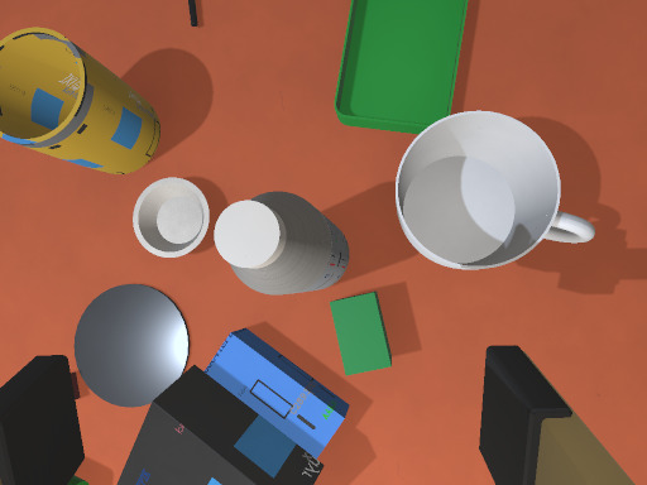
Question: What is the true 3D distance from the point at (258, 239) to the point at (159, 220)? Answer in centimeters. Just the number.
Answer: 22.2

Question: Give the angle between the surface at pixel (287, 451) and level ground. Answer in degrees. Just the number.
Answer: 61

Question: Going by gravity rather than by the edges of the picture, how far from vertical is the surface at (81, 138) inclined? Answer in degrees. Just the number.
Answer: 0

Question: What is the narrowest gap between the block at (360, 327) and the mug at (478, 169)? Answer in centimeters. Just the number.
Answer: 4.2

